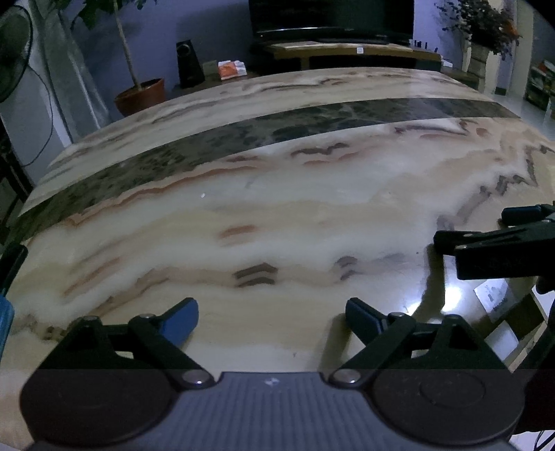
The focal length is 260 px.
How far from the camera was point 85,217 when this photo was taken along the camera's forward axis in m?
0.265

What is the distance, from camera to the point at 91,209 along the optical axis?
0.905 ft

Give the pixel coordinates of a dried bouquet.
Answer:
[485, 24]

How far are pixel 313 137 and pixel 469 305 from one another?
10.45 inches

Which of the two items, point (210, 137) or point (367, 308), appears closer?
point (367, 308)

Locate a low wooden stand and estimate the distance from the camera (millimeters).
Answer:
(346, 52), 990 millimeters

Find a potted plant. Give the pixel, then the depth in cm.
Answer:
(141, 93), 84.0 cm

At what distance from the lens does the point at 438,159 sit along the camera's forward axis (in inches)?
10.54

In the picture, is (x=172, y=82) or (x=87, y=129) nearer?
(x=87, y=129)

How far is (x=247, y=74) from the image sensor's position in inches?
42.26

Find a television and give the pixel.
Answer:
(331,17)

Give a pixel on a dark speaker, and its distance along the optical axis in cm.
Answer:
[189, 64], 99.5 cm

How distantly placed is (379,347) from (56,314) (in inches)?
10.47

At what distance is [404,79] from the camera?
53.1cm

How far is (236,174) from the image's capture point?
27.4 cm

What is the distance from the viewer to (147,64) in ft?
3.487

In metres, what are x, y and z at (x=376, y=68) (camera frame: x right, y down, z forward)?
(0.315, -0.519, 0.609)

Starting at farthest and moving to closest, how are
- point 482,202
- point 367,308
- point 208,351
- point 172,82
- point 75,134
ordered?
point 172,82, point 75,134, point 482,202, point 208,351, point 367,308

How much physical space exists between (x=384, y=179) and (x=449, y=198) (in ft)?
0.245

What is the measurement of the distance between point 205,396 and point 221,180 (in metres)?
0.244

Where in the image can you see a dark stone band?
(243,135)

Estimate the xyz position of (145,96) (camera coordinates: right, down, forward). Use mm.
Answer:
(-532, -597, 864)

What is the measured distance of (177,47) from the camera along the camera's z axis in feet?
3.056
